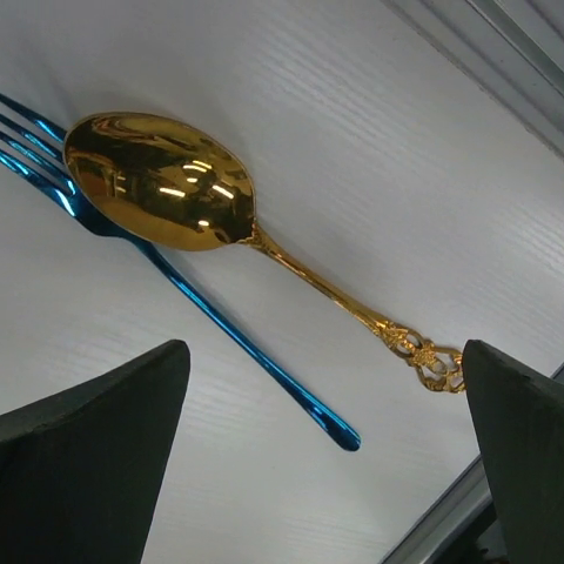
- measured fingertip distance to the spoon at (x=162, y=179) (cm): 7.3
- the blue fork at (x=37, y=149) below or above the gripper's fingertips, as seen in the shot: above
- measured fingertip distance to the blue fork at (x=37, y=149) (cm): 11.7
